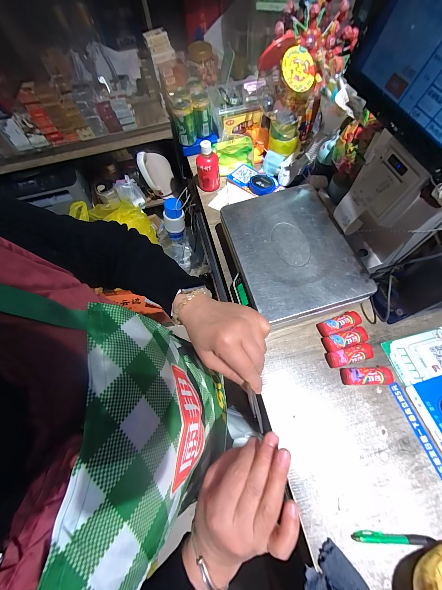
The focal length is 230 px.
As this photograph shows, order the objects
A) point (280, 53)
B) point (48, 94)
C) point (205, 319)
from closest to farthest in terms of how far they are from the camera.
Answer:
point (205, 319), point (280, 53), point (48, 94)

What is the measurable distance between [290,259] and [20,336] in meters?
0.488

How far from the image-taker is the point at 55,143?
91.2cm

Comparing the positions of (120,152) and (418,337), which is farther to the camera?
(120,152)

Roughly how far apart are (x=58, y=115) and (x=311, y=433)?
1.285 m

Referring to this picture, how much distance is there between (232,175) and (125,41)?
0.952 m

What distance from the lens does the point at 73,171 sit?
1024mm

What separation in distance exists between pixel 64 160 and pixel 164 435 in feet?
3.966

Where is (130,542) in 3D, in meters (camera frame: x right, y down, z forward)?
(-0.067, 0.181, 0.167)

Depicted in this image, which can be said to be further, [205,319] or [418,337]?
[418,337]

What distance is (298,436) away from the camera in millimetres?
458

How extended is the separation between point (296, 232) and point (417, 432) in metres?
0.488

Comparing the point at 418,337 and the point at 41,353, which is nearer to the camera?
the point at 41,353

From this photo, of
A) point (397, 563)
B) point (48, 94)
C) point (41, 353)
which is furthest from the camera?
point (48, 94)

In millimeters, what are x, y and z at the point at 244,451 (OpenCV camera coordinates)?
(25, 168, 244)

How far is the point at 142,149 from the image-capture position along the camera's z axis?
108.0 cm

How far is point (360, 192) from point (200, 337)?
0.448m

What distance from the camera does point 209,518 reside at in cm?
21.5

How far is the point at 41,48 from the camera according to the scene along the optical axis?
844mm

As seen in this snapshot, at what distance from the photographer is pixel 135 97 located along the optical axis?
1051 mm

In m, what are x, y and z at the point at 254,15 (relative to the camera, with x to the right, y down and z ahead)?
(0.114, -0.953, 0.777)

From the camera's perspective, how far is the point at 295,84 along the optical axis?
590mm

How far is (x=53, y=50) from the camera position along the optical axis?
33.90 inches
